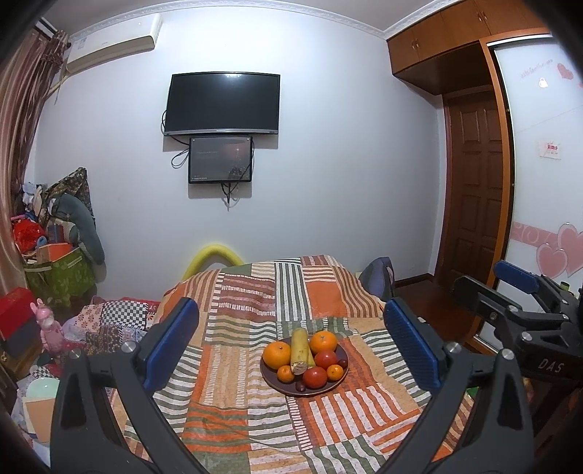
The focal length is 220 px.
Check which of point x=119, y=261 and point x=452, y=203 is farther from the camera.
That's point x=452, y=203.

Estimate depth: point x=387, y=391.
Estimated at 0.33 m.

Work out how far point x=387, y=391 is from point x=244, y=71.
I get 1.74 m.

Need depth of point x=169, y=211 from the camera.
About 1.29 m from the camera.

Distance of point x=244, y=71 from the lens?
That's 1.20 m.

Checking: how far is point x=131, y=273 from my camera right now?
1.27 m, roughly.

